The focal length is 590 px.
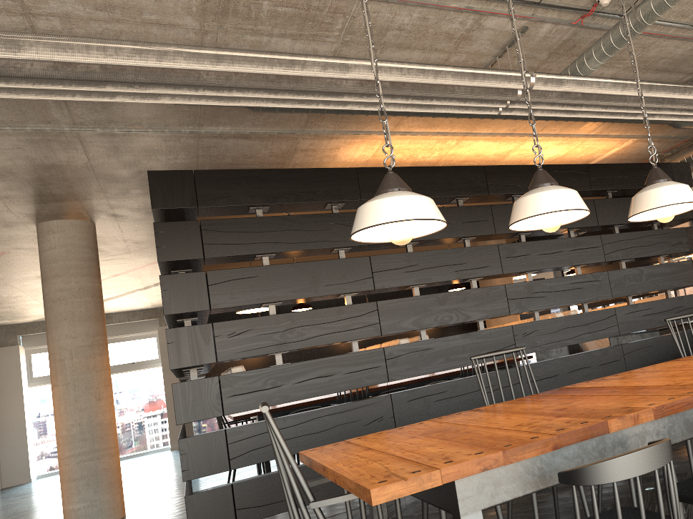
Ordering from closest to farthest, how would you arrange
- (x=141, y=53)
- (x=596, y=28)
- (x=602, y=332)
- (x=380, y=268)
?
(x=141, y=53)
(x=596, y=28)
(x=380, y=268)
(x=602, y=332)

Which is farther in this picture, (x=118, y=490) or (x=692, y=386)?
(x=118, y=490)

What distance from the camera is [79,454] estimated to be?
686cm

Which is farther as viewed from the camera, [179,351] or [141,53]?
[179,351]

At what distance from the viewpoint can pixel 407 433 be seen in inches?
96.0

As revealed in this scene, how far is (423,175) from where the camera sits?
5.41 metres

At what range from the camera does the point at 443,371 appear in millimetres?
5150

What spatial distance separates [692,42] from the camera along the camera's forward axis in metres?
4.11

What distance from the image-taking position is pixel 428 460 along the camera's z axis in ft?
5.63

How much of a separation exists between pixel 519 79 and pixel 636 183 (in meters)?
2.99

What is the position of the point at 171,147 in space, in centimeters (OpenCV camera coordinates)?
(-135, -91, 551)

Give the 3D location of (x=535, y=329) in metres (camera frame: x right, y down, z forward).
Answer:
(1.72, 0.66, 5.36)

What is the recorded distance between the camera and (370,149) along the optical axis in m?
5.92

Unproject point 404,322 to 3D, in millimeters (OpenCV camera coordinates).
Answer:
(481, 528, 5106)

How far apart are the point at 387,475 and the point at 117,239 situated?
7265 millimetres

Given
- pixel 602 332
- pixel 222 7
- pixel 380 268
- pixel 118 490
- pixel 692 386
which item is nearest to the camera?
pixel 692 386

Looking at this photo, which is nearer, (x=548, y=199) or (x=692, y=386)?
(x=692, y=386)

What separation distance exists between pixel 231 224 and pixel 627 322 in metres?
3.79

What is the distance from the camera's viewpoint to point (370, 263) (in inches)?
203

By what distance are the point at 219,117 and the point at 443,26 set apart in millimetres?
1949

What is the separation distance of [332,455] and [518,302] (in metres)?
3.50

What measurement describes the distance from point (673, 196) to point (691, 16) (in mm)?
2154

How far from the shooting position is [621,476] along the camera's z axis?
4.72 feet
